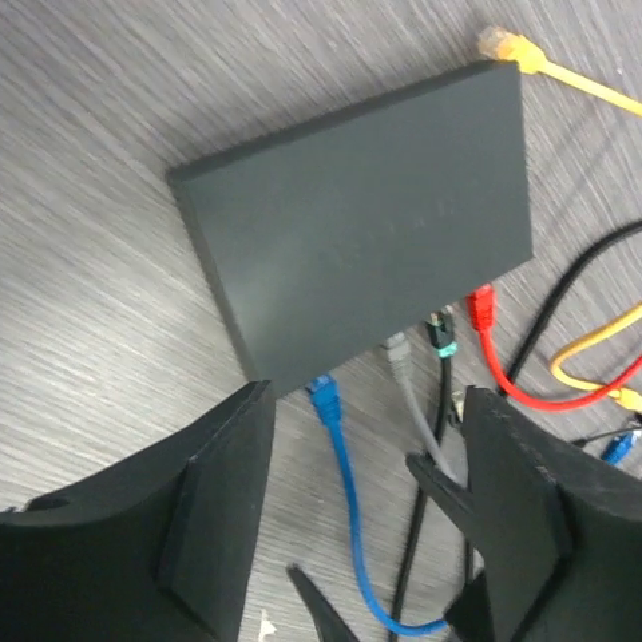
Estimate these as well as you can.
Q: left shift needed to align gripper with the yellow plug @ 504,46? True or false?
A: false
Q: Approach-axis distance from fingertips to the yellow plug @ 504,46, please. Measure in mm. Digits only.
A: 191
